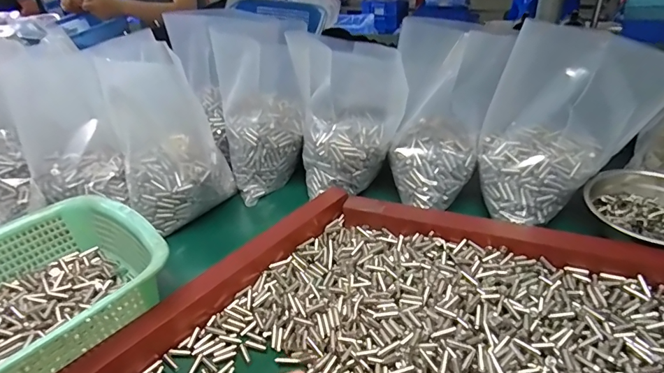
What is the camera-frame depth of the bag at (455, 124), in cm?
49.5
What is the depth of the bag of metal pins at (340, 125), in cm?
54.2
